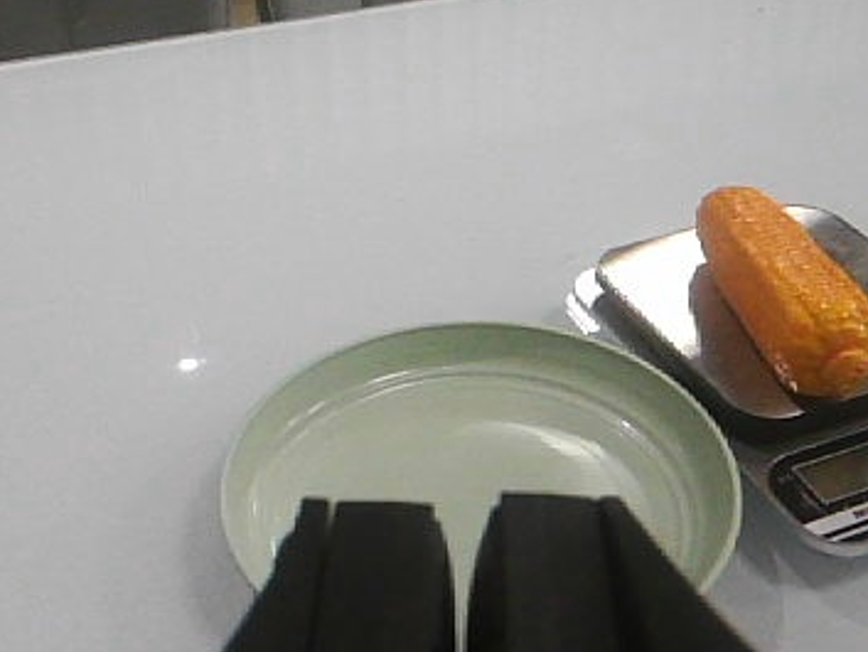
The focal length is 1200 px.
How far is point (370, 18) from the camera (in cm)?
94.6
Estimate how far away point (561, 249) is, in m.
0.655
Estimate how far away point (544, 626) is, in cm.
9.5
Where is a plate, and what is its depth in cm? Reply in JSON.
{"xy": [458, 414], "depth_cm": 52.4}
